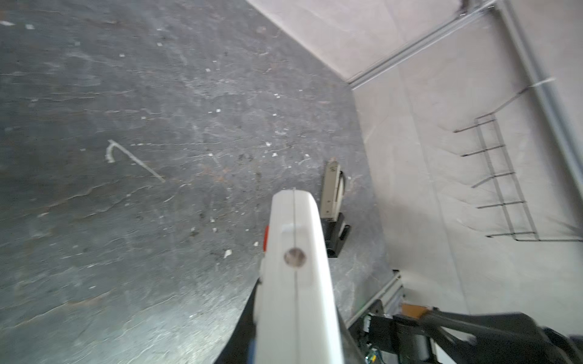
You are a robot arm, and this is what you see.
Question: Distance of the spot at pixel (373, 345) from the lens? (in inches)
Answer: Approximately 18.6 in

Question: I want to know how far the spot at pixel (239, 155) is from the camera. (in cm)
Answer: Approximately 35.6 cm

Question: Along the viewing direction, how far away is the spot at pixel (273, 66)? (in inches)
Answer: Approximately 19.2 in

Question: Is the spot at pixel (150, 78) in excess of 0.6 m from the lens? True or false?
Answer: False

